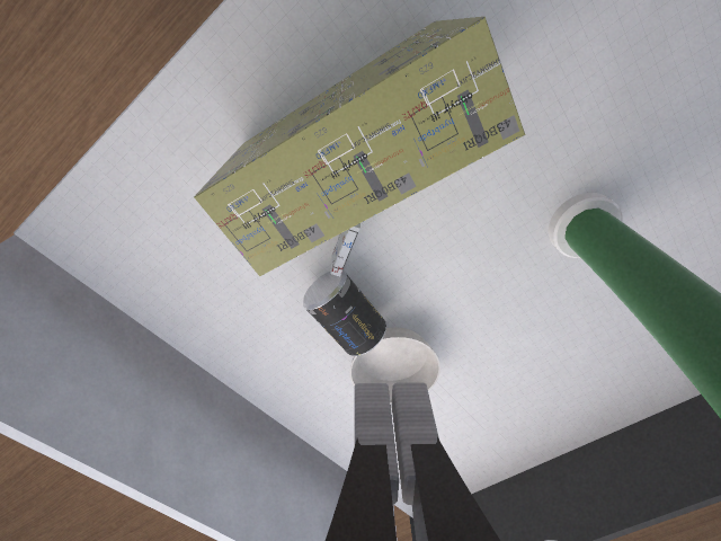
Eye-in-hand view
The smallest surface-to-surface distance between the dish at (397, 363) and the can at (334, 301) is 0.012 m.
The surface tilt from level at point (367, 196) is 0 deg.
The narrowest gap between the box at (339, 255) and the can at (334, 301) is 0.008 m.
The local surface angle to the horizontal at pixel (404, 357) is 0 deg.
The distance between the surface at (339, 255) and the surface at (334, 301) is 0.062 m.
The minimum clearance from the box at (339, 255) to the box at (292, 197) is 0.048 m.
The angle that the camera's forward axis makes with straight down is 31 deg.
